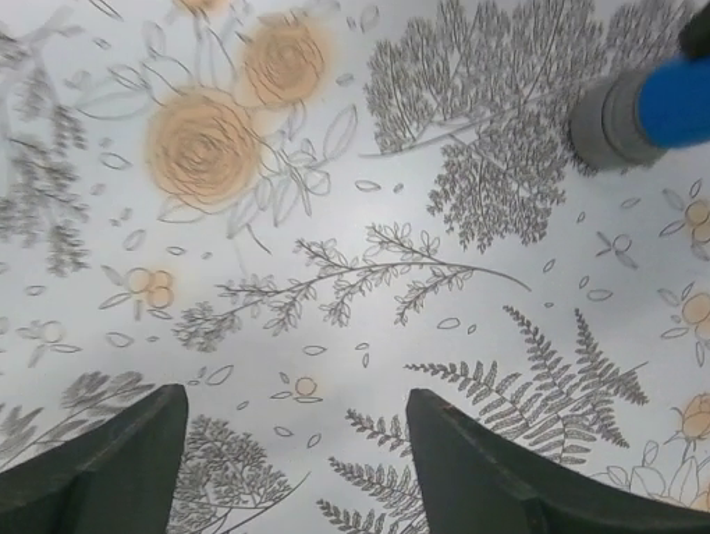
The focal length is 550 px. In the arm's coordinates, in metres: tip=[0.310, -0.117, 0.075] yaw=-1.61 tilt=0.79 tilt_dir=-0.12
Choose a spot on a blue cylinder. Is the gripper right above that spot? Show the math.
Blue cylinder: pixel (691, 105)
Where the gripper would land: (285, 368)
Gap right in the picture ~ 0.111 m
Gap up in the picture ~ 0.082 m
Picture right, in the arm's axes = (cos(yaw), sin(yaw)) = (cos(-1.61), sin(-1.61)) = (-0.039, -0.999)
Picture up, in the arm's axes = (-sin(yaw), cos(yaw)) = (0.999, -0.039)
Move = gap right * picture right + gap up * picture up = 0.111 * (-0.039, -0.999) + 0.082 * (0.999, -0.039) = (0.078, -0.114) m
New position = tip + move = (0.310, -0.117) + (0.078, -0.114) = (0.388, -0.231) m
Length of the move = sqrt(0.078**2 + (-0.114)**2) = 0.138 m
Lined up (within 0.02 m)? 0.138 >= 0.02, so no
